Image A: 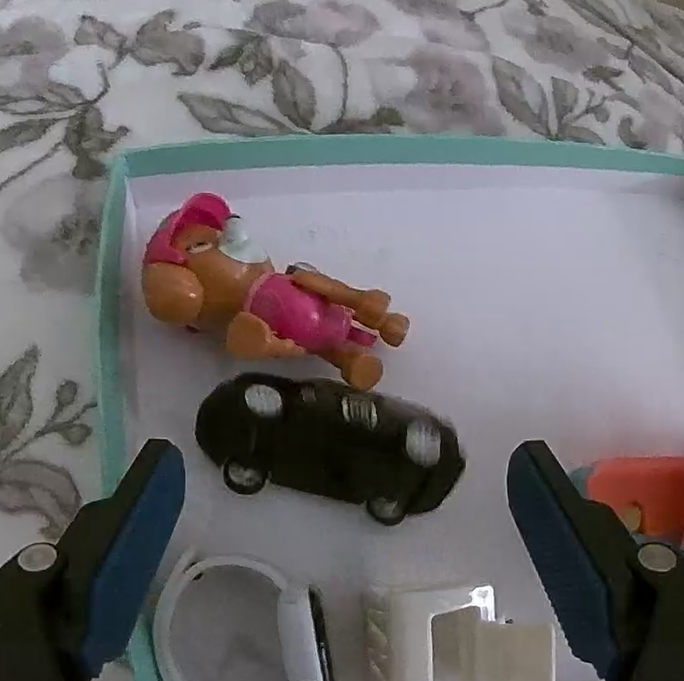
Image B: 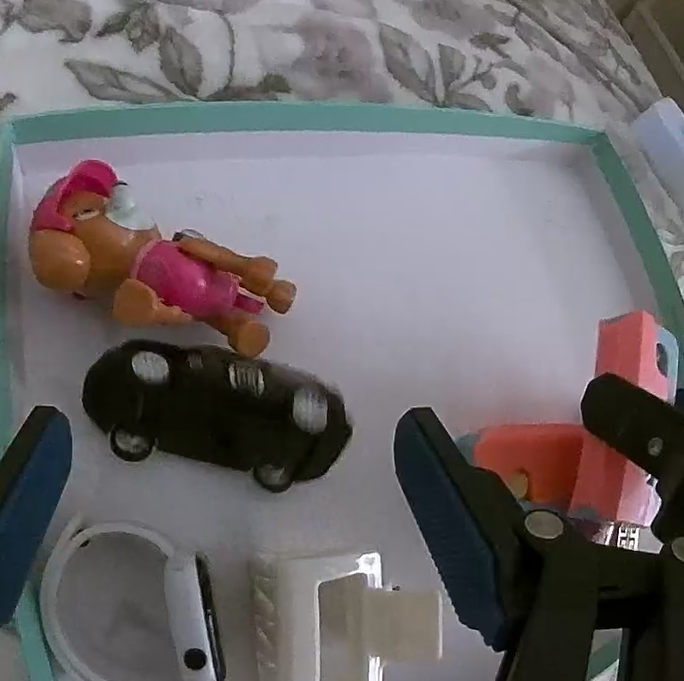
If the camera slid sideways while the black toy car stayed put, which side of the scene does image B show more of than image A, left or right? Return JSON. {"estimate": "right"}
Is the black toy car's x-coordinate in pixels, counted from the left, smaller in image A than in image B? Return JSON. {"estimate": "no"}
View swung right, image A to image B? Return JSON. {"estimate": "yes"}
